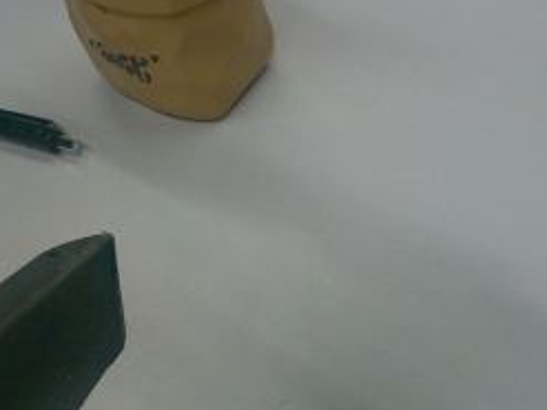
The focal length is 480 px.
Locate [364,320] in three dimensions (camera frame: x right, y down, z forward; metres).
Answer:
(0.032, 0.040, 0.163)

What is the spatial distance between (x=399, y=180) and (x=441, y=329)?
62mm

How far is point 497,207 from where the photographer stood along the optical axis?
180 mm

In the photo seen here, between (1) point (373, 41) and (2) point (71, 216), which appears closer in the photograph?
(2) point (71, 216)

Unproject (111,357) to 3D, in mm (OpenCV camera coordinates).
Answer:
(-29, 28, 88)

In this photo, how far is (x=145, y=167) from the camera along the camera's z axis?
210 mm

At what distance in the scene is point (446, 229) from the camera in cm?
17.8

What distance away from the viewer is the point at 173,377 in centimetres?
16.1

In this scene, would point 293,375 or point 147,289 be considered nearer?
point 293,375

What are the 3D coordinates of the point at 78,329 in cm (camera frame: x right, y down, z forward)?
(-3.1, 2.0, 7.9)

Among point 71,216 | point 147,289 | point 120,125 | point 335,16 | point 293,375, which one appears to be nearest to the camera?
point 293,375

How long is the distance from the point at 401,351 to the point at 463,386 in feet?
0.072

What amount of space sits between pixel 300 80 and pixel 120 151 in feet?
0.287

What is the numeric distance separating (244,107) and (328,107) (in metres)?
0.038

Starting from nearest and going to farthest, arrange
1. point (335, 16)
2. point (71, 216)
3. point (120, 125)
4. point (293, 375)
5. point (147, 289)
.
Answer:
1. point (293, 375)
2. point (147, 289)
3. point (71, 216)
4. point (120, 125)
5. point (335, 16)

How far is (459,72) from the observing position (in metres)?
0.220

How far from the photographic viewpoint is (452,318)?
160 mm

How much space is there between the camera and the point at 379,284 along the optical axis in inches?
6.67

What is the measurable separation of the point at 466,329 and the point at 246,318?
0.075 metres

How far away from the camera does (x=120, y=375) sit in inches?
6.43

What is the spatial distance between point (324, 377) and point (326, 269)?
39 mm

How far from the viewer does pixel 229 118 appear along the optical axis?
0.220 m
